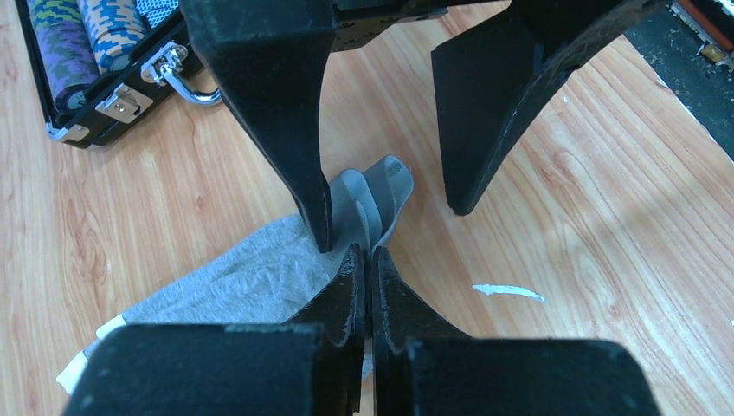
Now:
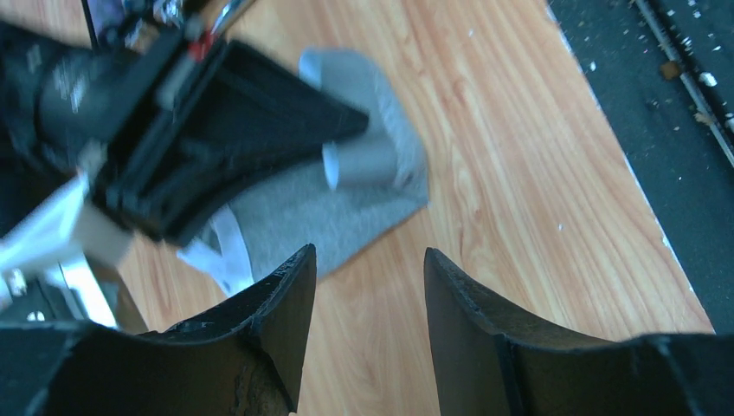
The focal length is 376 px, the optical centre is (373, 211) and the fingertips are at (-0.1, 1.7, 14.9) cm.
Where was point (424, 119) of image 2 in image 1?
[520, 196]
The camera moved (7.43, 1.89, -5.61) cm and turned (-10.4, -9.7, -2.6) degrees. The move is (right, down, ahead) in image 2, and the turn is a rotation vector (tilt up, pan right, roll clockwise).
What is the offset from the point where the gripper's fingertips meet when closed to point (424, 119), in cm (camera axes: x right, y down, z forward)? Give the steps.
In image 1: (520, 196)
Lens distortion: small
With the camera's turn undone = (520, 196) rotated by (10.4, 9.7, 2.6) degrees = (607, 131)
Parallax in x = 607 - 424 = 183 px
Pixels from centre = 607 - 373 = 234 px
Depth = (focal length * move right - pixels from centre * move ahead) / parallax = (376 * 7.43 - 234 * (-5.61)) / 183 = (2793.68 - (-1312.74)) / 183 = 4106.42 / 183 = 22.4 cm
Right of the camera = (x - centre x) * depth / focal length = (424 - 373) * 22.4 / 376 = 3.0 cm
Down from the camera = (y - centre y) * depth / focal length = (119 - 211) * 22.4 / 376 = -5.5 cm
From the fingertips = (right, down, depth) - fingertips = (3.0, -5.5, 22.4) - (-0.1, 1.7, 14.9) = (3.1, -7.2, 7.5) cm
Between the fingers? no
